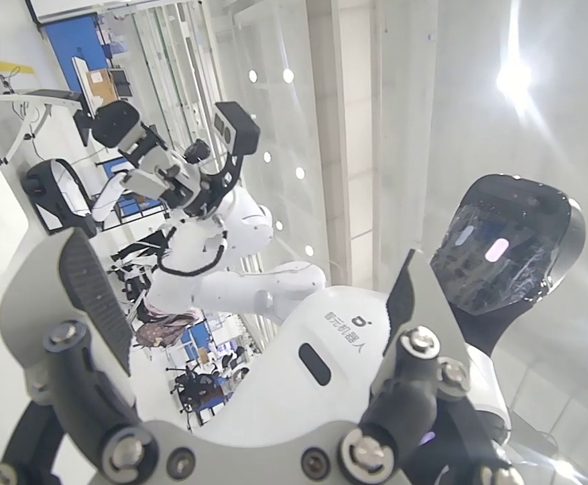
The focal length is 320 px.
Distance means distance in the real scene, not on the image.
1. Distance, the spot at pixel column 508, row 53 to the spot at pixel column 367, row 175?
2.4 m
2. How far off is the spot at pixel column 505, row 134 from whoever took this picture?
3.7 m
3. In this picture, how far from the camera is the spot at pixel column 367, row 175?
5.4 m
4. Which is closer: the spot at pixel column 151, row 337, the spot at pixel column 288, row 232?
the spot at pixel column 151, row 337
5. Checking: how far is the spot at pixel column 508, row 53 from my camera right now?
3.3 m
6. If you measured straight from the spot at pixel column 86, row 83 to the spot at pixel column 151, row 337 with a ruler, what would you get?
2.3 m
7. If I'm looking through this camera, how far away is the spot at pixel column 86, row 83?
2.0 m
